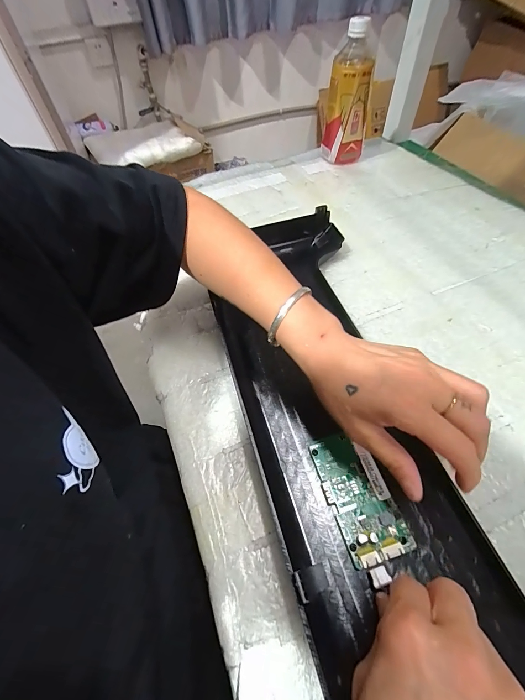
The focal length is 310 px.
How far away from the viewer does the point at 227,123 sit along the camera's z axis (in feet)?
5.365

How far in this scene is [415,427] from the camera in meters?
0.195

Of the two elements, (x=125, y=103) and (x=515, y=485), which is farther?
(x=125, y=103)

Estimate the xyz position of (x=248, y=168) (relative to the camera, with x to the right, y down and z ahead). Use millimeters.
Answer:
(-26, -335, 582)

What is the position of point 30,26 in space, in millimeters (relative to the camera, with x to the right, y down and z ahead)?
(-886, -1232, 1199)

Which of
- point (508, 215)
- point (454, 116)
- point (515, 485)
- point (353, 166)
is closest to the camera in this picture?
point (515, 485)

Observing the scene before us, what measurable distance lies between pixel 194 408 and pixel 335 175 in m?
0.488

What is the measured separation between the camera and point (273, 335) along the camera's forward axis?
0.257 m

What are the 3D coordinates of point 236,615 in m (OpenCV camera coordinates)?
(-0.018, 0.182, 0.216)

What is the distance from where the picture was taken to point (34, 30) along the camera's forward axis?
3.999 feet

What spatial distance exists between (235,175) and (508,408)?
21.33 inches

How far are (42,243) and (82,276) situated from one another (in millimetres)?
31

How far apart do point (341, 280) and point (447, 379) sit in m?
0.221

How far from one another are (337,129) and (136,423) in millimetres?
571

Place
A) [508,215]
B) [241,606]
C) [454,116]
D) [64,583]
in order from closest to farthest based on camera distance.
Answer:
1. [64,583]
2. [241,606]
3. [508,215]
4. [454,116]

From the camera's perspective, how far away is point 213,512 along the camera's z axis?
0.832 ft

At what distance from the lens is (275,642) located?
0.677 feet

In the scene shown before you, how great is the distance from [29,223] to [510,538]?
391 millimetres

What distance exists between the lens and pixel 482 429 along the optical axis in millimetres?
202

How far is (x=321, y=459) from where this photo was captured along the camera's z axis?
0.265m

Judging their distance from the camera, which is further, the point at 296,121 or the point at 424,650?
the point at 296,121

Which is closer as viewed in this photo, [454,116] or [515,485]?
[515,485]

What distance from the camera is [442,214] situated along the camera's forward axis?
0.475 meters
